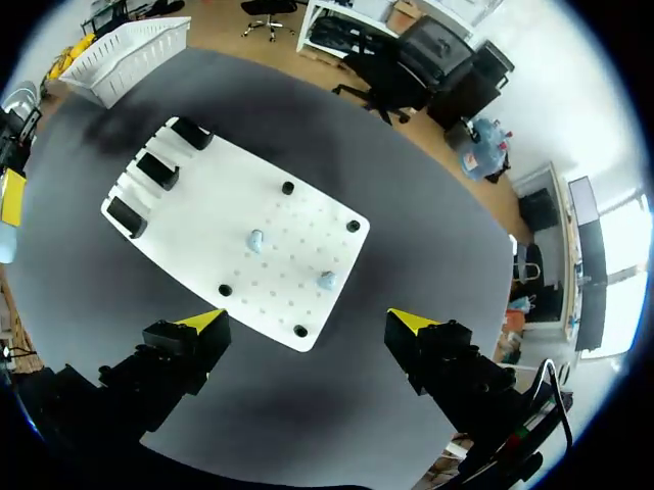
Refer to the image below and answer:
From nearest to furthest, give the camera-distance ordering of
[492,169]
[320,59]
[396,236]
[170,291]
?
[170,291] → [396,236] → [492,169] → [320,59]

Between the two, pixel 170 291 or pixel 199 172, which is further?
pixel 199 172

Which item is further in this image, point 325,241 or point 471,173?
point 471,173

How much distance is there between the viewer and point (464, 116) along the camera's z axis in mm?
1310

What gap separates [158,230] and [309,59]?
1910mm

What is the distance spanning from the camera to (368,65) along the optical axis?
0.910m

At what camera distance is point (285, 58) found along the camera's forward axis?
4.297ft

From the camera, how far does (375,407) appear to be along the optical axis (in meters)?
0.199

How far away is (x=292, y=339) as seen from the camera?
0.194 m

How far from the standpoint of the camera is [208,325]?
0.079 meters

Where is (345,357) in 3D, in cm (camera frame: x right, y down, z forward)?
(3.4, 13.0, 20.7)

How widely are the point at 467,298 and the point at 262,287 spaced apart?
0.988 feet

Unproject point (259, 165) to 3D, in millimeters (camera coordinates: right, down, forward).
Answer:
(-62, -80, 227)

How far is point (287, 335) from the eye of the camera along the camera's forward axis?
194 millimetres

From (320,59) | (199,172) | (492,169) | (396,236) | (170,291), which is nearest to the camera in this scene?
(170,291)

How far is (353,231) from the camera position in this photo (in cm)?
23.0

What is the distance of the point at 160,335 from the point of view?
0.187 ft

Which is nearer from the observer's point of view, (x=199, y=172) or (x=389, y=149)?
(x=199, y=172)

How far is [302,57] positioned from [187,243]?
1928mm

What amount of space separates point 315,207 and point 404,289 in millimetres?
144

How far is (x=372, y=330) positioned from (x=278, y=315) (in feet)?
0.348

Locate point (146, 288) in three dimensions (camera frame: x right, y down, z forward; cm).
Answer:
(-17.7, 5.3, 17.3)

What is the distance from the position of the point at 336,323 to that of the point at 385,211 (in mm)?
146
